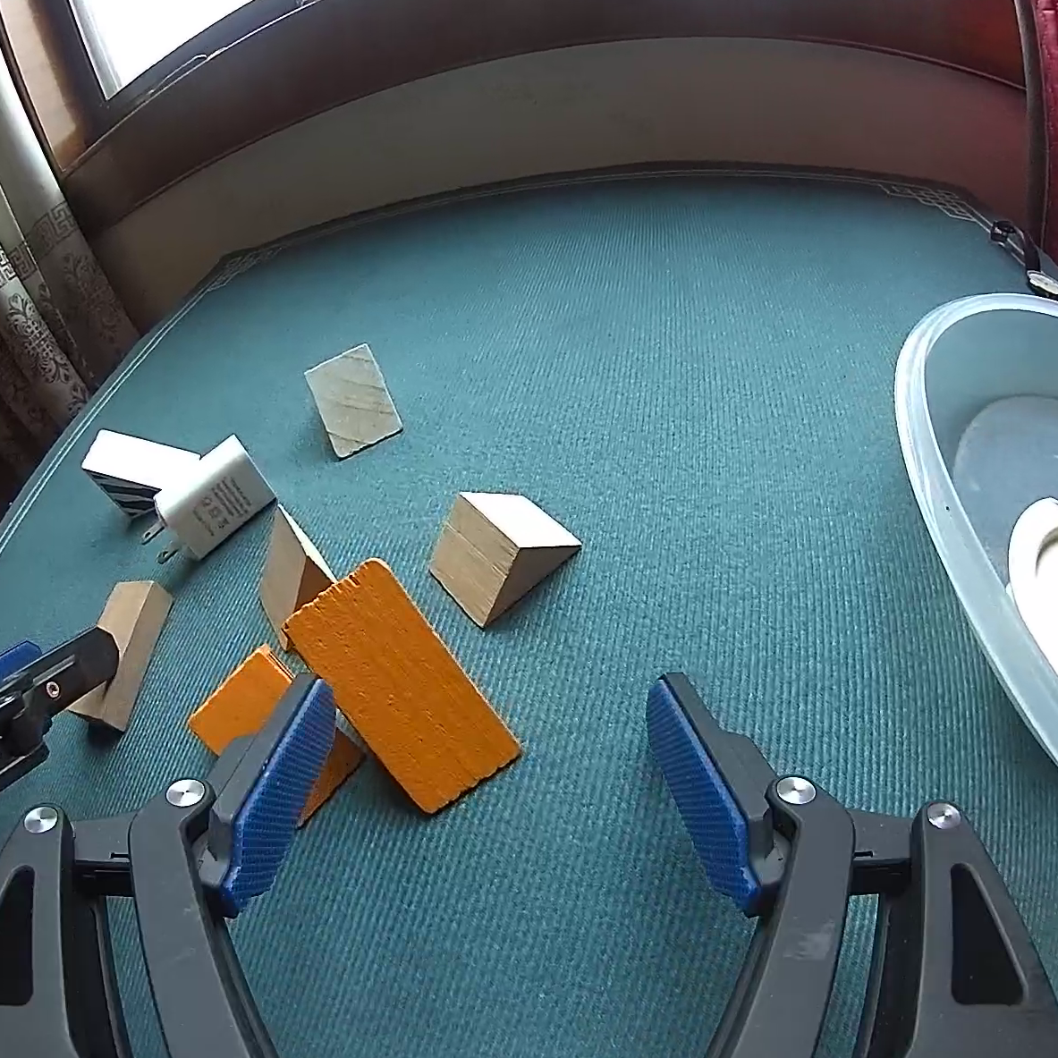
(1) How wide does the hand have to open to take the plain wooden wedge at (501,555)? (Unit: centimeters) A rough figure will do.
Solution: The plain wooden wedge at (501,555): about 4 cm.
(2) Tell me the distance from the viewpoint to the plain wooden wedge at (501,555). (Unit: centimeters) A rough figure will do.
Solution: 15 cm, roughly.
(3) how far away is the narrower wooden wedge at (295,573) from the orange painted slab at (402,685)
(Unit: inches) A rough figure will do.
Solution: Looks like 2 in.
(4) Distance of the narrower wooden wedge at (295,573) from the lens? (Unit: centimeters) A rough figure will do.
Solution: It's roughly 16 cm from the lens.
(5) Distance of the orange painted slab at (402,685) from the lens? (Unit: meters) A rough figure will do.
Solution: Maybe 0.12 m.
